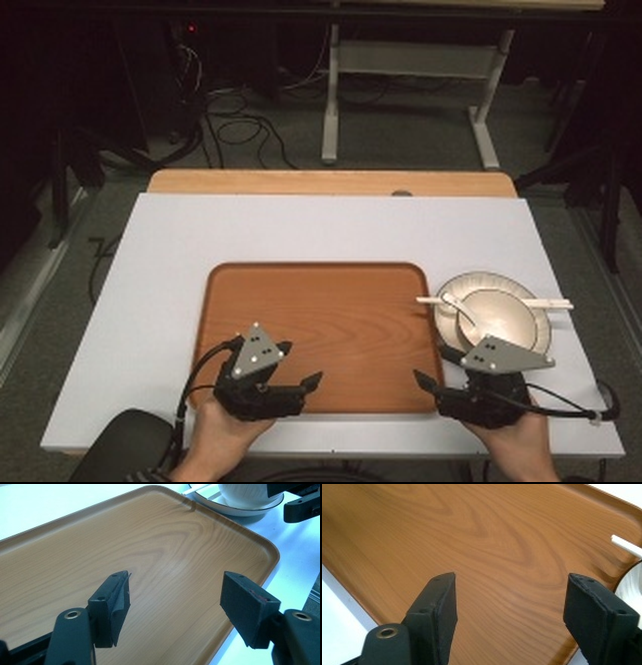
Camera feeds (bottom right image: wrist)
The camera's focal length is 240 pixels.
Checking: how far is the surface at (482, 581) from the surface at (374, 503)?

roughly 16.4 cm

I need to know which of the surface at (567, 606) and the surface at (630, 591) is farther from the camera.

the surface at (630, 591)

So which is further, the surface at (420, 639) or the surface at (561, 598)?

the surface at (561, 598)

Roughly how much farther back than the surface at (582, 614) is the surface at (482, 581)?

roughly 11.6 cm

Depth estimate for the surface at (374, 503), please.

roughly 27.3 cm

